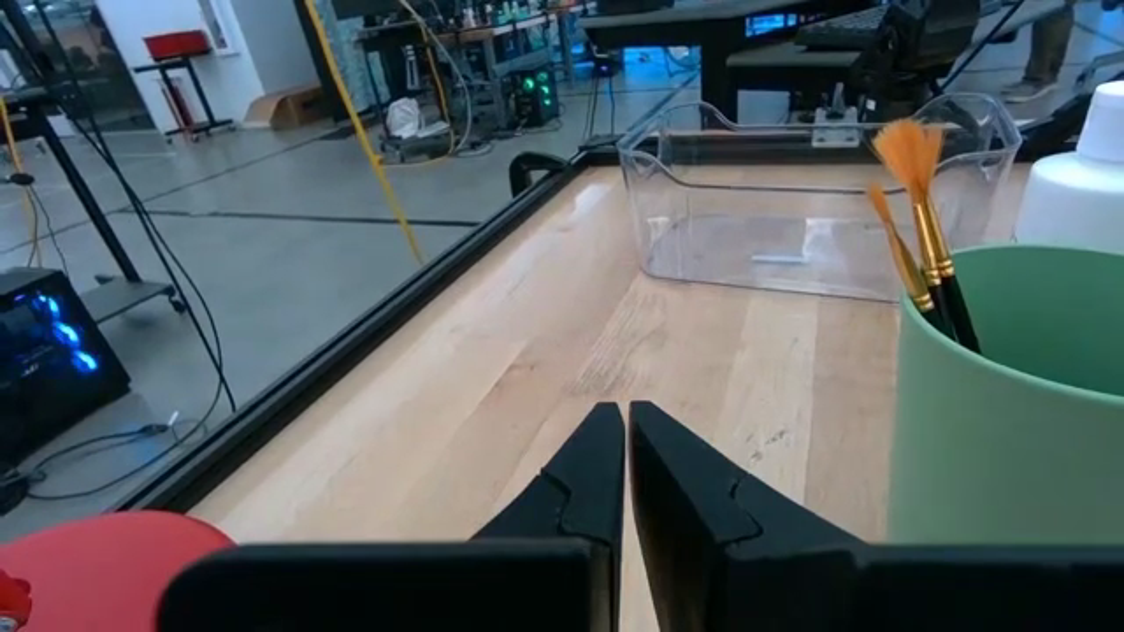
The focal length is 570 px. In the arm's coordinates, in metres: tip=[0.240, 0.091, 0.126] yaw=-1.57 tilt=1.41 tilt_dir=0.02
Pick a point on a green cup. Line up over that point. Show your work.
Green cup: pixel (1008, 423)
Where the gripper would land: below the image
Error right in the image ≈ 0.097 m
Error up in the image ≈ 0.025 m
Image right, in the arm's axes = (cos(yaw), sin(yaw)) = (cos(-1.57), sin(-1.57)) = (0.001, -1.000)
Image up, in the arm's axes = (-sin(yaw), cos(yaw)) = (1.000, 0.001)
Move = error right · image right + error up · image up = 0.097 · (0.001, -1.000) + 0.025 · (1.000, 0.001) = (0.025, -0.097) m
Goal = tip + move = (0.240, 0.091) + (0.025, -0.097) = (0.265, -0.006) m
Length of the move = √(0.025² + (-0.097)²) = 0.100 m
Lined up to begin with (within 0.02 m)? 0.100 ≥ 0.02, so no
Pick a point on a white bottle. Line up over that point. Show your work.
White bottle: pixel (1072, 216)
Where the gripper would land: below the image
Error right in the image ≈ 0.169 m
Error up in the image ≈ 0.109 m
Image right, in the arm's axes = (cos(yaw), sin(yaw)) = (cos(-1.57), sin(-1.57)) = (0.001, -1.000)
Image up, in the arm's axes = (-sin(yaw), cos(yaw)) = (1.000, 0.001)
Move = error right · image right + error up · image up = 0.169 · (0.001, -1.000) + 0.109 · (1.000, 0.001) = (0.109, -0.169) m
Goal = tip + move = (0.240, 0.091) + (0.109, -0.169) = (0.349, -0.078) m
Length of the move = √(0.109² + (-0.169)²) = 0.201 m
Lined up to begin with (within 0.02 m)? 0.201 ≥ 0.02, so no
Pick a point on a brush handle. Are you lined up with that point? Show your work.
Brush handle: pixel (954, 297)
Where the gripper would land: below the image
Error right in the image ≈ 0.109 m
Error up in the image ≈ 0.072 m
Image right, in the arm's axes = (cos(yaw), sin(yaw)) = (cos(-1.57), sin(-1.57)) = (0.001, -1.000)
Image up, in the arm's axes = (-sin(yaw), cos(yaw)) = (1.000, 0.001)
Move = error right · image right + error up · image up = 0.109 · (0.001, -1.000) + 0.072 · (1.000, 0.001) = (0.072, -0.109) m
Goal = tip + move = (0.240, 0.091) + (0.072, -0.109) = (0.312, -0.018) m
Length of the move = √(0.072² + (-0.109)²) = 0.131 m
Lined up (within 0.02 m)? 0.131 ≥ 0.02, so no
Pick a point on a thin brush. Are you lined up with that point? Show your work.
Thin brush: pixel (903, 260)
Where the gripper would land: below the image
Error right in the image ≈ 0.095 m
Error up in the image ≈ 0.080 m
Image right, in the arm's axes = (cos(yaw), sin(yaw)) = (cos(-1.57), sin(-1.57)) = (0.001, -1.000)
Image up, in the arm's axes = (-sin(yaw), cos(yaw)) = (1.000, 0.001)
Move = error right · image right + error up · image up = 0.095 · (0.001, -1.000) + 0.080 · (1.000, 0.001) = (0.080, -0.095) m
Goal = tip + move = (0.240, 0.091) + (0.080, -0.095) = (0.320, -0.004) m
Length of the move = √(0.080² + (-0.095)²) = 0.124 m
Lined up (within 0.02 m)? 0.124 ≥ 0.02, so no
